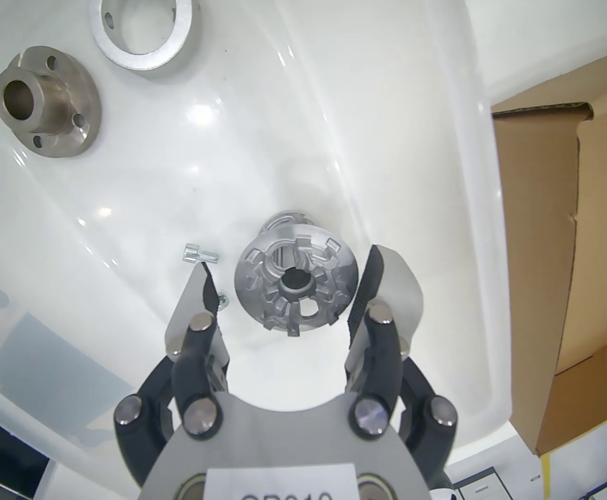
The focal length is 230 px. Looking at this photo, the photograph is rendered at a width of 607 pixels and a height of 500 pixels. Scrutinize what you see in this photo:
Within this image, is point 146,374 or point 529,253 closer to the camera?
point 529,253

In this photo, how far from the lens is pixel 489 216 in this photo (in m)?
0.164

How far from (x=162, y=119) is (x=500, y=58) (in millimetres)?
207

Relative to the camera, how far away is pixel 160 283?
6.95 inches

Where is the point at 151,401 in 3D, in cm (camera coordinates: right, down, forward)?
(-4.8, 5.1, 7.3)

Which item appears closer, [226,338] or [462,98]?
[462,98]

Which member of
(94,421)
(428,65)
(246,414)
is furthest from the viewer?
(94,421)

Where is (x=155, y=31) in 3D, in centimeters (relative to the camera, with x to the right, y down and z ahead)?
(-7.4, -11.3, 10.8)

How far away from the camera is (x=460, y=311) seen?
201 mm

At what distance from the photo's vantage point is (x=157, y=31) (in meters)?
0.108

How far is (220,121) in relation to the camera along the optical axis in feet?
0.432

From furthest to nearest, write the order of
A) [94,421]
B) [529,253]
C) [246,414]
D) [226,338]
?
[94,421], [226,338], [529,253], [246,414]

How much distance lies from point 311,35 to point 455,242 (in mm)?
168

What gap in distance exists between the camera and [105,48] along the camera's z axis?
0.103m

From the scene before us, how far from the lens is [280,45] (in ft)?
0.382

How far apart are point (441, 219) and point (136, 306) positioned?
0.812ft

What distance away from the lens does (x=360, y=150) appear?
142 mm

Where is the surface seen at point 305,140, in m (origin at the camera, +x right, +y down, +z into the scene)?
(0.005, -0.065, 0.138)

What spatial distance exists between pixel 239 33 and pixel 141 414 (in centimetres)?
17.2

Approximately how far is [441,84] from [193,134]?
6.00 inches

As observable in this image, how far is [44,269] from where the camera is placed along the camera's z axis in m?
0.166

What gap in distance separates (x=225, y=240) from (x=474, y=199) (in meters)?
0.182
